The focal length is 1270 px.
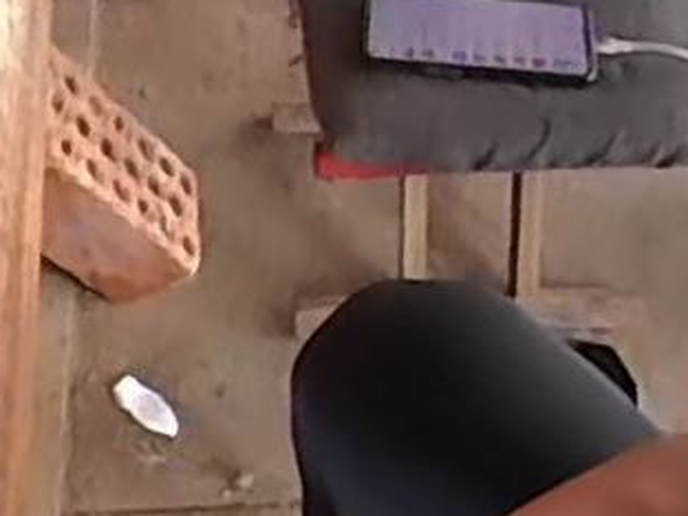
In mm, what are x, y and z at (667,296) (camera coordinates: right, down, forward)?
(273, 33, 1112)

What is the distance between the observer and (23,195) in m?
0.571

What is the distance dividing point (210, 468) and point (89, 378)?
0.427ft

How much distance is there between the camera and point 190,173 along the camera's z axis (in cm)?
108.9

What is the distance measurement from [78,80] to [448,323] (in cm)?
47.1

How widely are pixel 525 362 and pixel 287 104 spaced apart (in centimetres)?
63.9

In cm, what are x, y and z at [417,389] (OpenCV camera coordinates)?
(3.2, 5.8, 57.2)

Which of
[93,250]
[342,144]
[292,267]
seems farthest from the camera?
[292,267]

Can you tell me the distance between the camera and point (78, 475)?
969 mm

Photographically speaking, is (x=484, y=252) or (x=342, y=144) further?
(x=484, y=252)

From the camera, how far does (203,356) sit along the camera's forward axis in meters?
1.050

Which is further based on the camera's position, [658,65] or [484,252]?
[484,252]

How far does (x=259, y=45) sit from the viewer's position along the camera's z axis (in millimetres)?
1225

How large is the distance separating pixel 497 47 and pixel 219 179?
1.054 ft

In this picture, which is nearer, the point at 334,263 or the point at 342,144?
the point at 342,144

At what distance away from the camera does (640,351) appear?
107.9 cm

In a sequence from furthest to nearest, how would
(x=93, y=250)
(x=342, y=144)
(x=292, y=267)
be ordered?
(x=292, y=267), (x=93, y=250), (x=342, y=144)

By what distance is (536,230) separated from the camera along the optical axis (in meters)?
1.117

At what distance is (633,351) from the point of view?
107.7cm

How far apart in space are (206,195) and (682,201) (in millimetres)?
432

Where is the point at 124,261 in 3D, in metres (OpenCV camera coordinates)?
(-0.176, 0.003, 1.007)

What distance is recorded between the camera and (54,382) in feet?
3.434

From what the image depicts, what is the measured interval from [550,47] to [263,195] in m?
0.329
